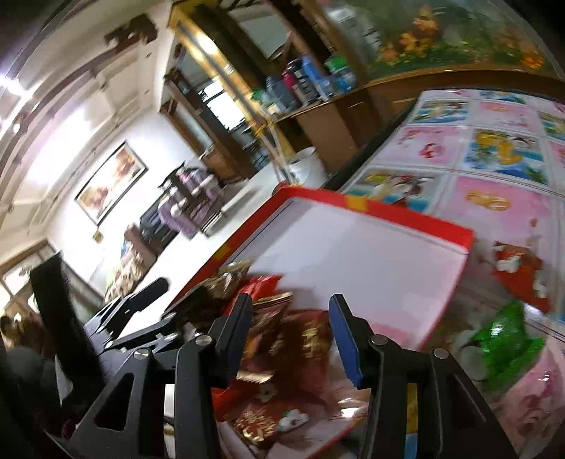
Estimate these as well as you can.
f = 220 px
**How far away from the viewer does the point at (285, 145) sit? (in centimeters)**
about 194 centimeters

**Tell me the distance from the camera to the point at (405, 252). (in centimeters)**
about 17 centimeters

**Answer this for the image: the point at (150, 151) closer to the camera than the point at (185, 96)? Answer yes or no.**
no

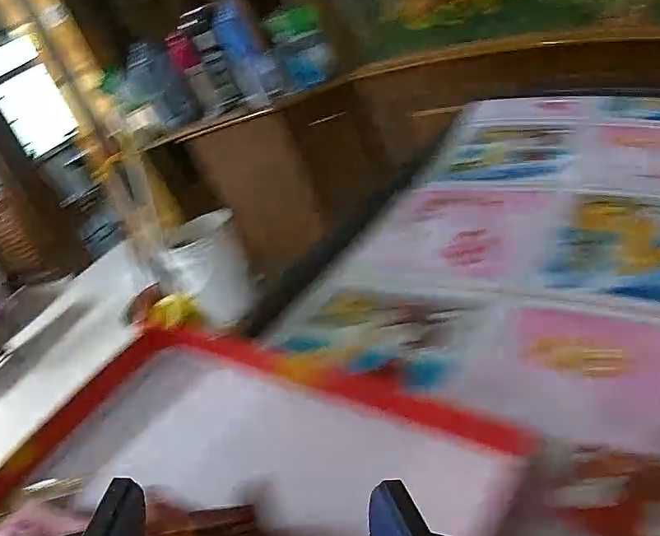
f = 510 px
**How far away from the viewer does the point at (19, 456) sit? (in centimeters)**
about 26 centimeters

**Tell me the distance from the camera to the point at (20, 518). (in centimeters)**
about 18 centimeters

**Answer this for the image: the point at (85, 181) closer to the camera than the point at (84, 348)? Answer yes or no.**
no

